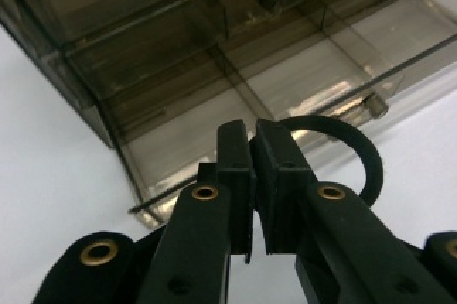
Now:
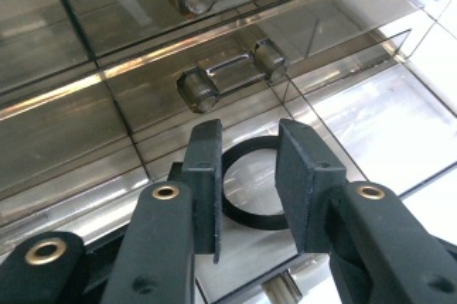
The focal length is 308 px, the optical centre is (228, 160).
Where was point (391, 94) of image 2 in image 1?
[405, 16]
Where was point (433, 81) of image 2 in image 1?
[439, 4]
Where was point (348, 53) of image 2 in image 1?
out of view
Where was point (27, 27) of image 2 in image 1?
out of view
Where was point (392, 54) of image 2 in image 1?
out of view
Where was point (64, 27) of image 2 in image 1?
out of view
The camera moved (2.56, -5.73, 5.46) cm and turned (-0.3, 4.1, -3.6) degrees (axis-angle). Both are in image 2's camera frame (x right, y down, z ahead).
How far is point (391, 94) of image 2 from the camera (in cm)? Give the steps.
In image 1: (405, 16)
Lens distortion: small
With the camera's turn undone = (405, 16) rotated by (0.3, -4.1, 3.6) degrees = (385, 30)
Disparity in y = 30 - 94 = -64 px
Pixels from centre = 30 - 160 = -130 px
Depth = (focal length · move down - pixels from centre · move ahead) / disparity = (308 · (-5.73) - (-130) · 5.46) / (-64) = (-1764.84 - (-709.8)) / (-64) = -1055.04 / (-64) = 16.5 cm
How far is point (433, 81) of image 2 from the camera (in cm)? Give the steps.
In image 1: (439, 4)
Lens distortion: small
With the camera's turn undone = (439, 4) rotated by (0.3, -4.1, 3.6) degrees = (417, 21)
Disparity in y = 21 - 81 = -60 px
Pixels from centre = 21 - 160 = -139 px
Depth = (focal length · move down - pixels from centre · move ahead) / disparity = (308 · (-5.73) - (-139) · 5.46) / (-60) = (-1764.84 - (-758.94)) / (-60) = -1005.9 / (-60) = 16.8 cm
